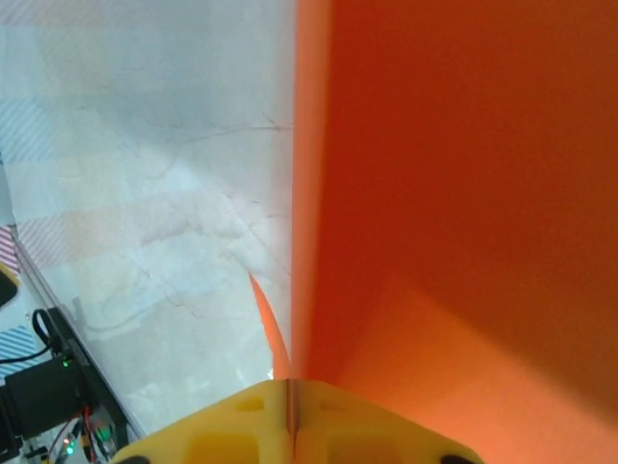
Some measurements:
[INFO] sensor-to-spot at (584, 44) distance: 0.076 m
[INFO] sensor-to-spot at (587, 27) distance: 0.075 m
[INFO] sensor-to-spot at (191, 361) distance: 0.235 m
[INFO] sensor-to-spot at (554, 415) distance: 0.095 m
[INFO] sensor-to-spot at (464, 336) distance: 0.106 m
